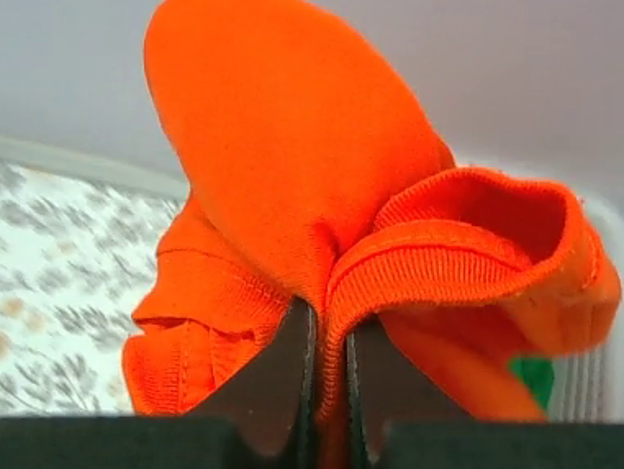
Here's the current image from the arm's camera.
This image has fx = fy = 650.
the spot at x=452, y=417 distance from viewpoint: 7.9 cm
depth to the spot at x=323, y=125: 14.4 cm
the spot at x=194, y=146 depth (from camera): 15.6 cm
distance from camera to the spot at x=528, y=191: 12.1 cm
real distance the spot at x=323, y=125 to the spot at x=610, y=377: 38.9 cm
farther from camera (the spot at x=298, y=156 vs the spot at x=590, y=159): The spot at x=590, y=159
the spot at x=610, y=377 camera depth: 44.7 cm
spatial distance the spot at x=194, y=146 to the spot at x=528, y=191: 7.9 cm
